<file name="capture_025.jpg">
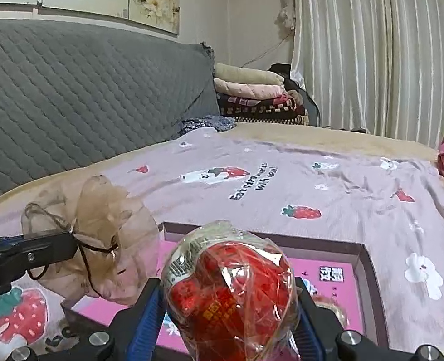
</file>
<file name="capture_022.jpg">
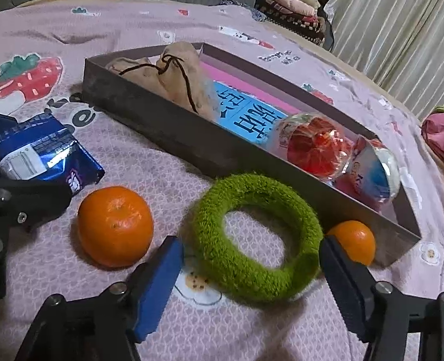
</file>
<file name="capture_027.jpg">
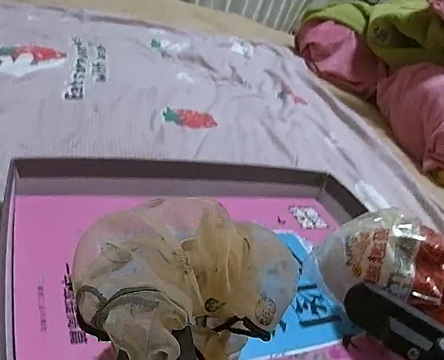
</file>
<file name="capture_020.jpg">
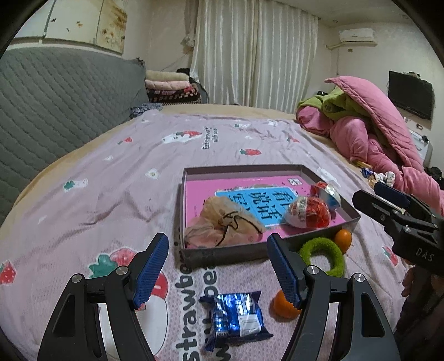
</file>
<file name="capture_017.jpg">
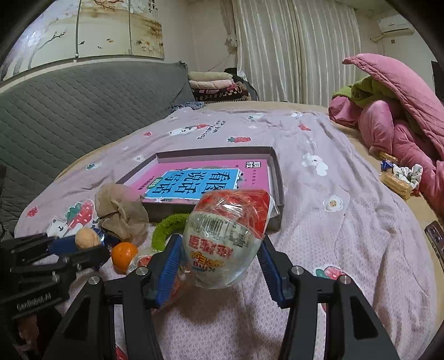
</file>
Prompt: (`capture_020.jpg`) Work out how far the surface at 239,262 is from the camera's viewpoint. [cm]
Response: roughly 20.4 centimeters

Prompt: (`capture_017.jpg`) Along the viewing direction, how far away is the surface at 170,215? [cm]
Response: roughly 22.3 centimeters

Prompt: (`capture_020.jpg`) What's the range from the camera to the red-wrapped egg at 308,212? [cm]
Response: roughly 22.1 centimeters

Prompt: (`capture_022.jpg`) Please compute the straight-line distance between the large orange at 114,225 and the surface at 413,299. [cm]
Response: roughly 12.0 centimeters

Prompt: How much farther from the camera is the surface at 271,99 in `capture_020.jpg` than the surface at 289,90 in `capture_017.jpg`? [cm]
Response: 35.1 centimeters

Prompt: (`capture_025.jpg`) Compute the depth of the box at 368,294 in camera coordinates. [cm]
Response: roughly 25.9 centimeters

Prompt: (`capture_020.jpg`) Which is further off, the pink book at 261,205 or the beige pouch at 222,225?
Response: the pink book

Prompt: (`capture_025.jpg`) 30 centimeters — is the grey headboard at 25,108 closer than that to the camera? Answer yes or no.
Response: no

